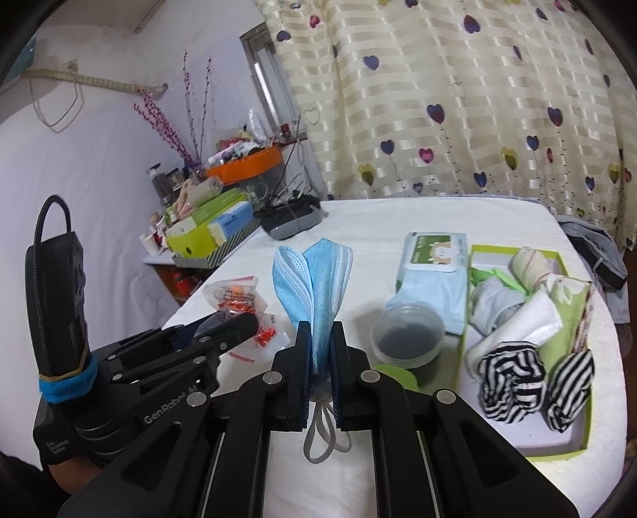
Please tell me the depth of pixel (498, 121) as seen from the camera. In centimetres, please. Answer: I'd say 46 cm.
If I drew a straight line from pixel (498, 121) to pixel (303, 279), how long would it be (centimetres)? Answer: I'd say 75 cm.
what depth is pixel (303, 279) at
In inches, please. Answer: It's 5 in away.
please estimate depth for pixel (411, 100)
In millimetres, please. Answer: About 555 mm from the camera.
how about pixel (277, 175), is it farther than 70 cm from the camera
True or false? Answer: True.
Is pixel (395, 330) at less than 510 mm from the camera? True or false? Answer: True.
